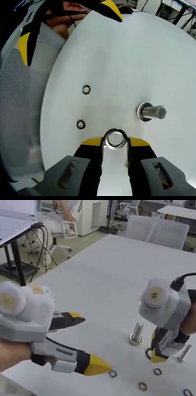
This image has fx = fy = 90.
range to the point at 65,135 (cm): 16.6
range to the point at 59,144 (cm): 16.6
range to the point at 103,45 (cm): 18.3
